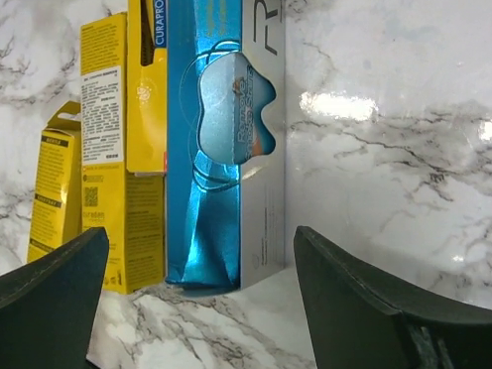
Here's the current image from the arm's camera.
<question>How far forward along the gripper's axis does the carton at (57, 225) sit relative to the gripper's fingertips? Measure in inches. A rough figure will do. Say it as you would aloud.</question>
<answer>two inches</answer>
<question>Which way, and how far, should the hand shift sideways to be centered on the carton at (57, 225)? Measure in inches. A rough figure will do. Say it as you would aloud.</question>
<answer>left: four inches</answer>
